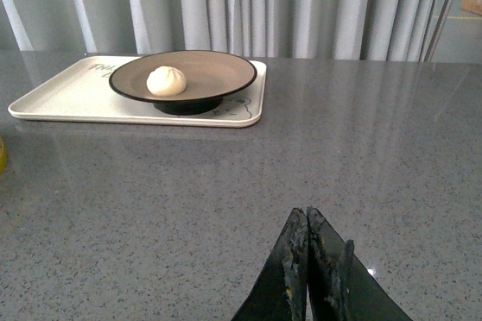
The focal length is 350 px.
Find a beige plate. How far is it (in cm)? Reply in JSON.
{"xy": [215, 75], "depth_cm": 59.6}
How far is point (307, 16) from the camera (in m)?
0.74
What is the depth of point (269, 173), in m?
0.41
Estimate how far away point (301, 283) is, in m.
0.07
